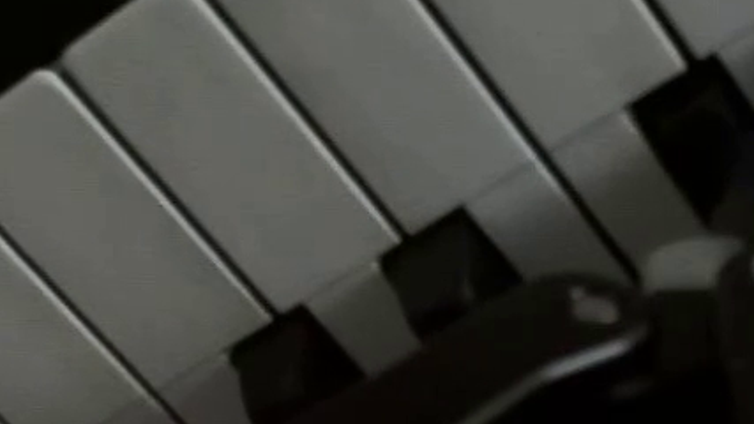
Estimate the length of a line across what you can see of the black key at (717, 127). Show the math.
True size ≈ 1.4 cm
Opposite edges: (662, 165), (751, 105)
Apparent size = √((751 - 662)² + (165 - 105)²) = 107 px
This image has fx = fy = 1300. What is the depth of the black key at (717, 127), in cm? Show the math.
Distance from the camera = focal length × true size / apparent size = 1300 × 1.4 / 107 = 17.0 cm
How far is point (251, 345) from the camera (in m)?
0.19
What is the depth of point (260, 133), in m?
0.18
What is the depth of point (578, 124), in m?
0.17
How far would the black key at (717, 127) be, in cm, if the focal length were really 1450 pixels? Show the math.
Distance from the camera = focal length × true size / apparent size = 1450 × 1.4 / 107 = 19.0 cm
